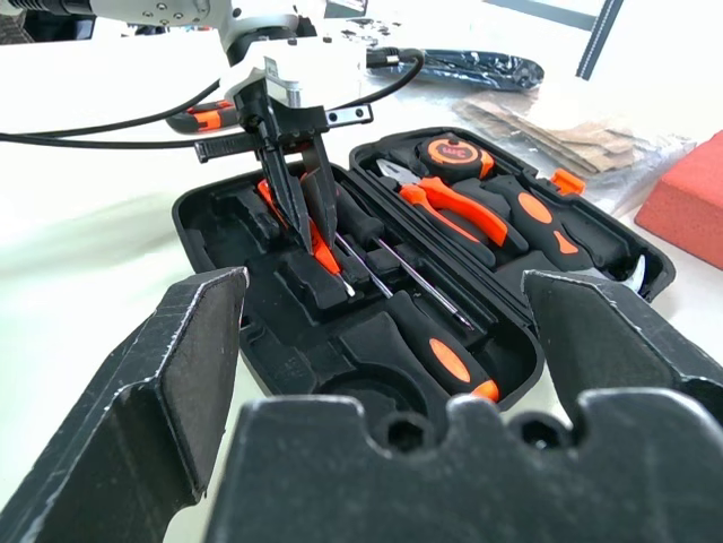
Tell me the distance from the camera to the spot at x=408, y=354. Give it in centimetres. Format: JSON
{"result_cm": 24}

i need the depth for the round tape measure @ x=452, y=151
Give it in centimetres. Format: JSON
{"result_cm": 40}

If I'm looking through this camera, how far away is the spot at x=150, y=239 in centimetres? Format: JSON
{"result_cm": 33}

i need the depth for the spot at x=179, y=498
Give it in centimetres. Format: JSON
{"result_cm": 7}

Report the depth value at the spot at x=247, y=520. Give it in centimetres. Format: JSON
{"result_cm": 4}

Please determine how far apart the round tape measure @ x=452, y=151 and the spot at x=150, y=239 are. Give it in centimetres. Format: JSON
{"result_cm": 26}

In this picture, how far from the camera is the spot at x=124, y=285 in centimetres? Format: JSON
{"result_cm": 29}

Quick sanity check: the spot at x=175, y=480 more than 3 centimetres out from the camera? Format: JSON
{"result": true}

